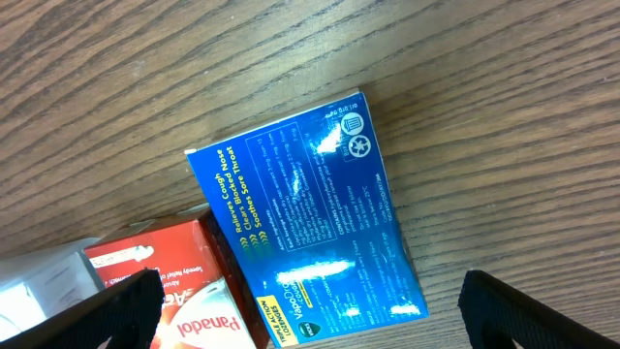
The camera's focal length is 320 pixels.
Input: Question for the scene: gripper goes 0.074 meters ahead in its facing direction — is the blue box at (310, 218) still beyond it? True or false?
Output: false
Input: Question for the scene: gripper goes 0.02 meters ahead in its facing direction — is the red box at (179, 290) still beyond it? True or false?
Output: true
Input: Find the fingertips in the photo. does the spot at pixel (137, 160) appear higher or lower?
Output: higher
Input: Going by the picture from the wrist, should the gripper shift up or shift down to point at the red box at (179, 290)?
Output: down
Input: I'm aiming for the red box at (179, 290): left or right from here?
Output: left
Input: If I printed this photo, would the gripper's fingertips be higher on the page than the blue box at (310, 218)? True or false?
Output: false
